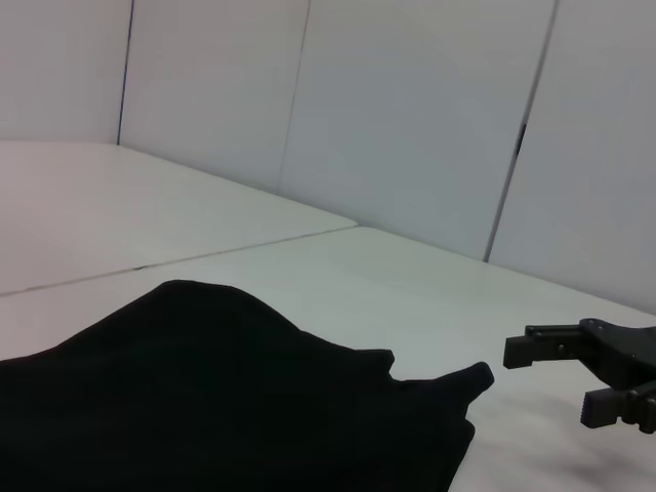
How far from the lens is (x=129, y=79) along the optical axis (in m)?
1.18

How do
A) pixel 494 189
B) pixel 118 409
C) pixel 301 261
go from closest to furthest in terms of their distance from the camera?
pixel 118 409 → pixel 301 261 → pixel 494 189

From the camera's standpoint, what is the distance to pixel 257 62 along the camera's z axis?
103.8 cm

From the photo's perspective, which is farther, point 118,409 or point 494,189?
point 494,189

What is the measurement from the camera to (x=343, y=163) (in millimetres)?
987

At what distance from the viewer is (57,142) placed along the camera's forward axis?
111.1 centimetres

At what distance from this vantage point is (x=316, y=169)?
101.3cm

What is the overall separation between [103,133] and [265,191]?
0.36 metres

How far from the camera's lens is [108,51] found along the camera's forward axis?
1135mm

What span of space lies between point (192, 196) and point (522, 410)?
0.61 m

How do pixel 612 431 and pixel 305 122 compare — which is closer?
pixel 612 431

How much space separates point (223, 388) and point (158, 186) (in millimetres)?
610

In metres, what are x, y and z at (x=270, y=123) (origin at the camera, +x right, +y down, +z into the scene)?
(-0.085, -0.212, 1.044)

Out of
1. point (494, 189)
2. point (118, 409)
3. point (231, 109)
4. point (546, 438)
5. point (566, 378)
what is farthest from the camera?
point (231, 109)

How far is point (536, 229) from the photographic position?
2.799 feet

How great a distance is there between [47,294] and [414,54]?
624mm

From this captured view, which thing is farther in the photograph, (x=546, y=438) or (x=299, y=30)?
(x=299, y=30)

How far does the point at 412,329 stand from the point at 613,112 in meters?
0.43

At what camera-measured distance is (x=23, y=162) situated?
0.91 meters

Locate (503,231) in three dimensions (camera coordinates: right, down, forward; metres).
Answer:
(0.255, -0.026, 0.876)

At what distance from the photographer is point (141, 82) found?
1.17 m

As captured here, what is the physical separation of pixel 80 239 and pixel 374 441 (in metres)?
0.40

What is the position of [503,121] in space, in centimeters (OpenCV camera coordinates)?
(24.8, -17.5, 85.3)
